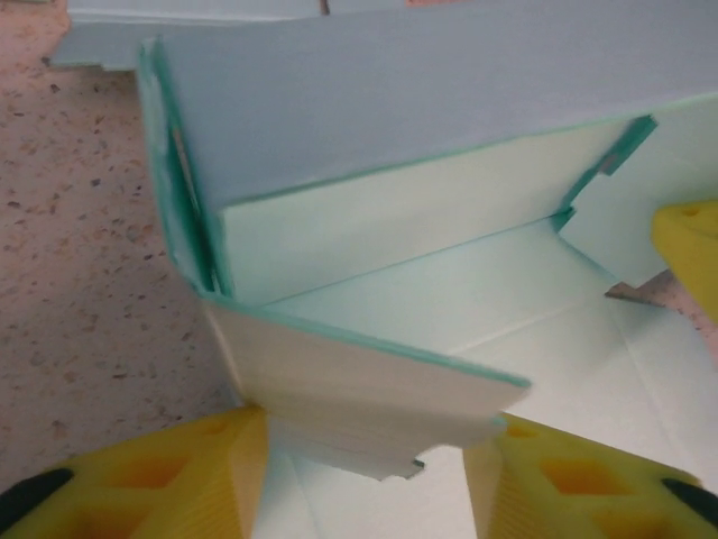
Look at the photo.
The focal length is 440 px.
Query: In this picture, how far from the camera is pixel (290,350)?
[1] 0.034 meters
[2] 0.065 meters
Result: [2] 0.065 meters
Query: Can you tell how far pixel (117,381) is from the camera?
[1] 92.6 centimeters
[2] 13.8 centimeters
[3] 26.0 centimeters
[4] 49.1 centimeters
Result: [2] 13.8 centimeters
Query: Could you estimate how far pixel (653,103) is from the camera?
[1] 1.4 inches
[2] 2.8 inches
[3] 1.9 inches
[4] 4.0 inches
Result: [4] 4.0 inches
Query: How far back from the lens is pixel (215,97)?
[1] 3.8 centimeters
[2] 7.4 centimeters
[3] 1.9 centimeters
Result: [2] 7.4 centimeters
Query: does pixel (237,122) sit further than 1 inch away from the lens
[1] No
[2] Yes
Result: [2] Yes
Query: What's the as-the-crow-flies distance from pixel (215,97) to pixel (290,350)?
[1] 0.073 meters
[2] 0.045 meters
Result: [2] 0.045 meters
